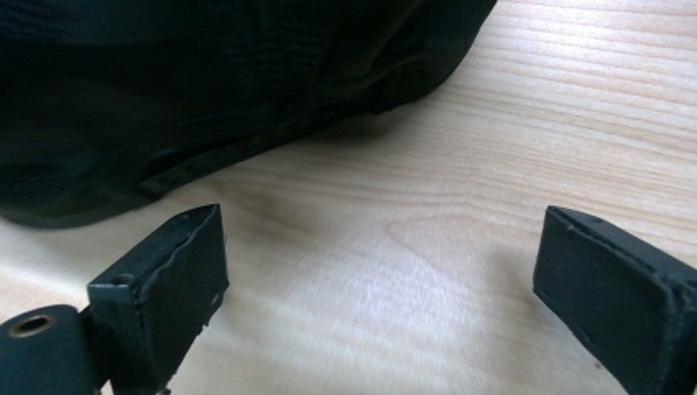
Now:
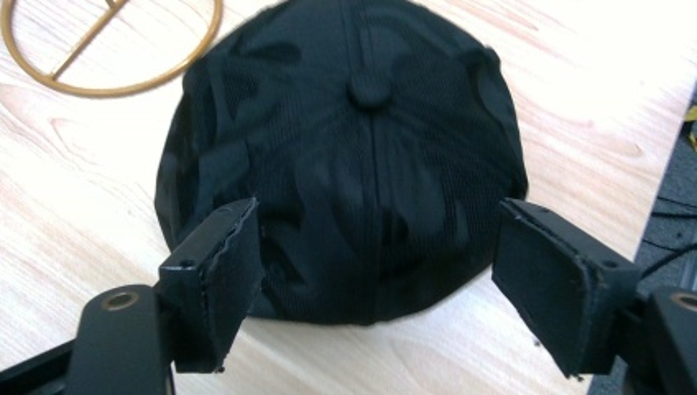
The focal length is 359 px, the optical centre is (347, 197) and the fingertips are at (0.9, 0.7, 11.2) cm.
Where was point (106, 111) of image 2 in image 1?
out of view
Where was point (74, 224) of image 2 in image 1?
out of view
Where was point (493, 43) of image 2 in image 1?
out of view
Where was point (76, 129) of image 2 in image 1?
out of view
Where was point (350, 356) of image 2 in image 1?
[350, 286]
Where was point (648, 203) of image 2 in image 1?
out of view
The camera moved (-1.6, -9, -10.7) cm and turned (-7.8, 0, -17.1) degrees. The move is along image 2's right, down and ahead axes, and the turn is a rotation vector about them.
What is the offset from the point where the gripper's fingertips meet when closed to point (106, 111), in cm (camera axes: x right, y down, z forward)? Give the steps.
Same point in image 1: out of view, so can't triangulate
Depth ~ 25.8 cm
Right of the camera ~ -17.6 cm
Down from the camera ~ -6.3 cm
Offset = (right, down, depth) - fingertips = (-17.6, -6.3, 25.8) - (0.9, 0.7, 11.2) = (-18.5, -7.0, 14.6) cm
Between the fingers? no
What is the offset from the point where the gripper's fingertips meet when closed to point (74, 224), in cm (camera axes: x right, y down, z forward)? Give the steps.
Same point in image 1: out of view, so can't triangulate
Depth ~ 23.3 cm
Right of the camera ~ -17.9 cm
Down from the camera ~ 1.8 cm
Offset = (right, down, depth) - fingertips = (-17.9, 1.8, 23.3) - (0.9, 0.7, 11.2) = (-18.8, 1.1, 12.1) cm
Between the fingers? no
